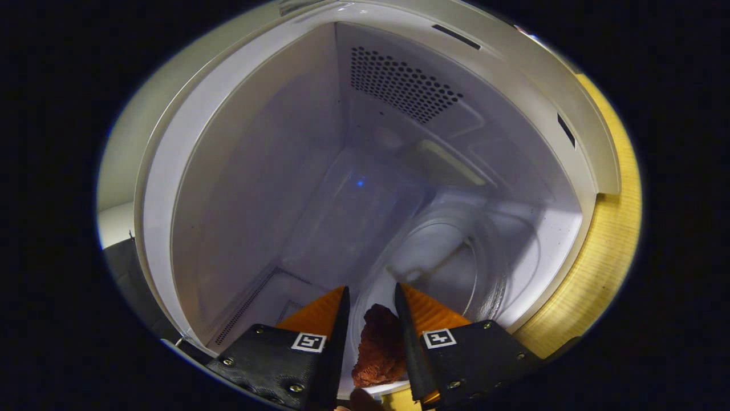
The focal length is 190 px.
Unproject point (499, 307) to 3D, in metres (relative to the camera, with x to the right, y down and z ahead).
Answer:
(0.087, 0.073, 0.088)

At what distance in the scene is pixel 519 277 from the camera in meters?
0.09

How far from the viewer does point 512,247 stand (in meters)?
0.11

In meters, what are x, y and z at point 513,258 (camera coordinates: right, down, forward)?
(0.103, 0.038, 0.102)

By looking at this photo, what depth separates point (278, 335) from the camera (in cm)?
6.0

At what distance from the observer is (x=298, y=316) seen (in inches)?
3.45

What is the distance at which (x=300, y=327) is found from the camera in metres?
0.08

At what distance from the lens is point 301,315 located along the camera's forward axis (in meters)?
0.09

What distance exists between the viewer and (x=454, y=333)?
62mm

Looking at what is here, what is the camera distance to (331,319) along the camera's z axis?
3.46 inches
